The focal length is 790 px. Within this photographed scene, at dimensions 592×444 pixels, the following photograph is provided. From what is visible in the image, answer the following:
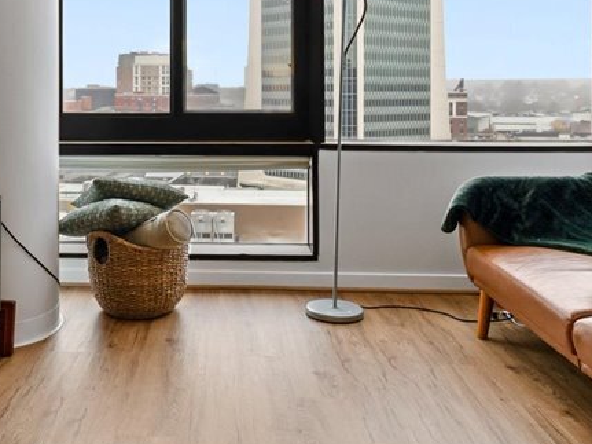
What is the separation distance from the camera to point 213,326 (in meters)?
3.46

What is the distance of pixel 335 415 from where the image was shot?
2.59 meters

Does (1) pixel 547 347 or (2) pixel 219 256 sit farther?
(2) pixel 219 256

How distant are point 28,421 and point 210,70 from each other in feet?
7.11

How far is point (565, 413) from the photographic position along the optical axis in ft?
8.89

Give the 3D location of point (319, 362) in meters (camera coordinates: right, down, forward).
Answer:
(0.07, 0.50, 3.07)

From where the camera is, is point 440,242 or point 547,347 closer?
point 547,347

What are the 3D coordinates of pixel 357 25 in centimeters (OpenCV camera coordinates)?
(28, -91, 364)

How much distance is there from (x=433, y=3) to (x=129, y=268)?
2.06 metres

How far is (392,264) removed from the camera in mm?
4145

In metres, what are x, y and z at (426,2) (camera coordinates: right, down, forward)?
(0.66, -1.14, 4.09)

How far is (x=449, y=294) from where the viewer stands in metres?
4.14

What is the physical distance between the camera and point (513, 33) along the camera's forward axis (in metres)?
4.15

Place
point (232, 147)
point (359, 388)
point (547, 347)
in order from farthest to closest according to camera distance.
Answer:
point (232, 147), point (547, 347), point (359, 388)

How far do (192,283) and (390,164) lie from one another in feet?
3.82

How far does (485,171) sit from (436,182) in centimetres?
25

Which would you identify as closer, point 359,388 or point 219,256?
point 359,388

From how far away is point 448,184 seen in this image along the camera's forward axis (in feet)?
13.5

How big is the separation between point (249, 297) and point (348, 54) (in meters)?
1.31

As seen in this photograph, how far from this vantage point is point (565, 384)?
2965 millimetres

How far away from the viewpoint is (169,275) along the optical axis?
3.51 metres

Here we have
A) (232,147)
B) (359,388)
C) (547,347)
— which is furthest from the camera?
(232,147)

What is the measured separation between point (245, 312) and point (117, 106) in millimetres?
1254
